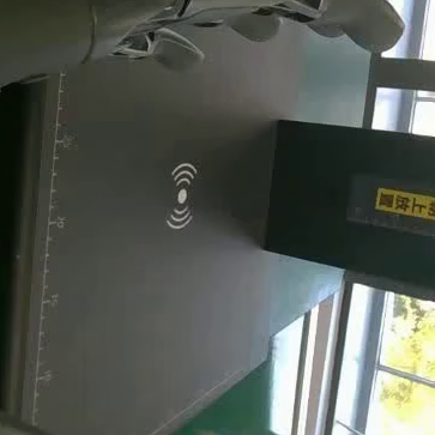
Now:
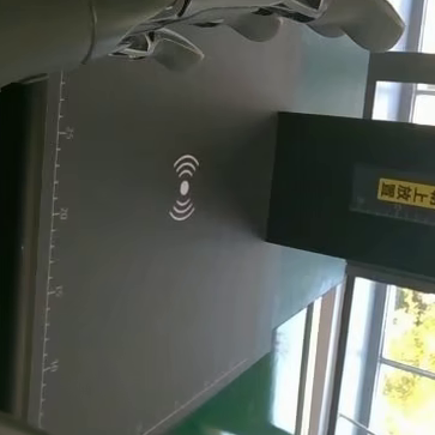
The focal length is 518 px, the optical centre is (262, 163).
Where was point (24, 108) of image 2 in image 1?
[23, 112]
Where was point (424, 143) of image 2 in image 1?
[423, 153]
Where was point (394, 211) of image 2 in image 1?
[392, 221]
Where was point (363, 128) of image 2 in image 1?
[362, 138]
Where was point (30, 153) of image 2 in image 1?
[28, 161]
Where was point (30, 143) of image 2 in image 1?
[28, 150]
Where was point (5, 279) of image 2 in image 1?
[0, 287]
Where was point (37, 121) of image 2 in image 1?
[35, 129]
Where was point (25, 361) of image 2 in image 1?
[19, 369]
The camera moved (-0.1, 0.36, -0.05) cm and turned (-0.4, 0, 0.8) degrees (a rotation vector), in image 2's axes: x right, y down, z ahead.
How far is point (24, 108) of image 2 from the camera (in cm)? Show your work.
In image 1: (23, 112)
Lens distortion: small
With the camera's turn undone = (23, 112) rotated by (0.4, 0, -0.8) degrees = (22, 112)
Parallax in y = 112 - 108 = 4 px, too small to triangulate
Depth by eye ≈ 26.6 cm
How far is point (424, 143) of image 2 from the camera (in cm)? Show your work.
In image 1: (423, 153)
Lens distortion: small
With the camera's turn undone = (423, 153) rotated by (0.4, 0, -0.8) degrees = (423, 147)
Parallax in y = 147 - 143 = 4 px, too small to triangulate
Depth by eye ≈ 44.7 cm
